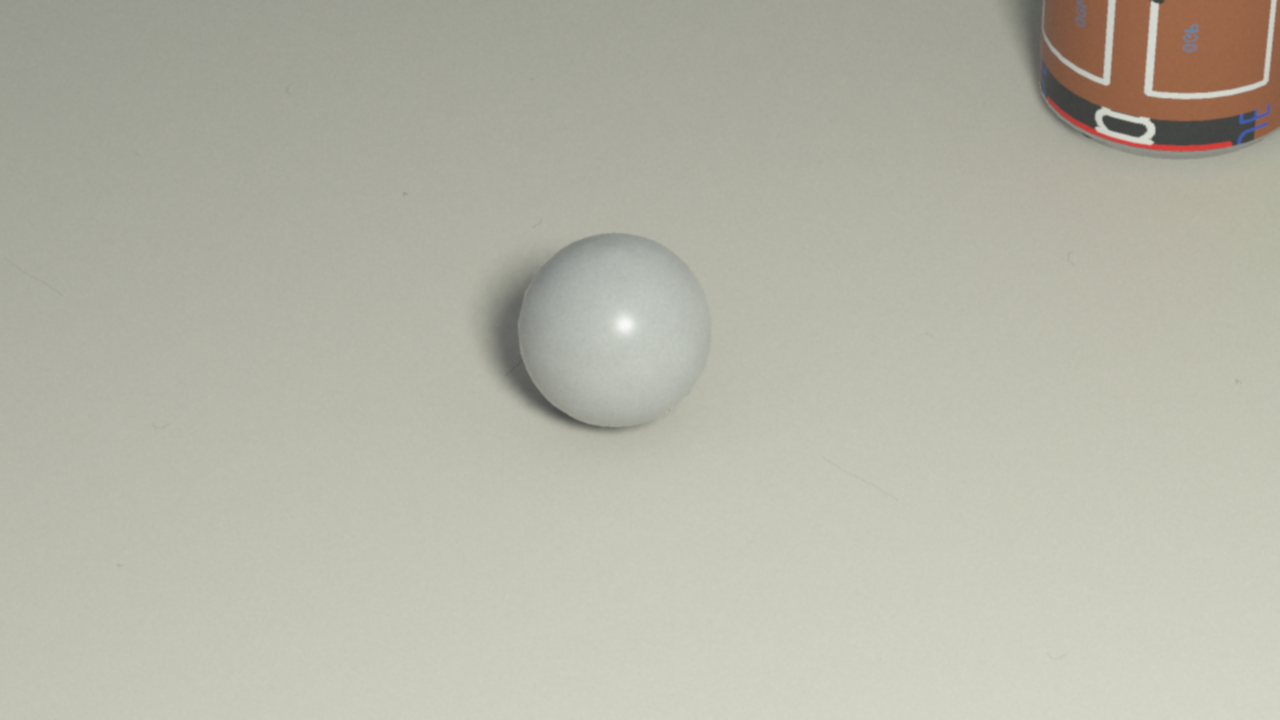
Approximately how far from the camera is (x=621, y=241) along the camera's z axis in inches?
29.13

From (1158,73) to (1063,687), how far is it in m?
0.195

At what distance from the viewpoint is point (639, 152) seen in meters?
0.846

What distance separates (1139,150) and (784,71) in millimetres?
97

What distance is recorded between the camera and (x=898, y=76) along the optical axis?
872mm

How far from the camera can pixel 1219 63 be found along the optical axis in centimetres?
81.7

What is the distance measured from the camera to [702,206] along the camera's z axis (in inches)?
32.52

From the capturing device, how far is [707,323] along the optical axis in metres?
0.742

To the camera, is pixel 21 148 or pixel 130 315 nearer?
pixel 130 315

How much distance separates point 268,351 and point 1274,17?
25.3cm

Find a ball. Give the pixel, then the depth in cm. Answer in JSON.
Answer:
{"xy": [615, 329], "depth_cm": 72.8}

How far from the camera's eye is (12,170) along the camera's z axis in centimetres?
84.6

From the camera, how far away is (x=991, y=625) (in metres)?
0.700

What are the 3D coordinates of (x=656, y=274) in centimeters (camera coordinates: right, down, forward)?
(0.4, -1.8, 73.4)

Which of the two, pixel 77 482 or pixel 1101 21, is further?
pixel 1101 21

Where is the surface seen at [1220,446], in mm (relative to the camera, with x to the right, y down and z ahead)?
(127, 19, 746)

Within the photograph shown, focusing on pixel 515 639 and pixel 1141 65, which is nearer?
pixel 515 639

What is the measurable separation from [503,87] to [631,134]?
0.040 metres
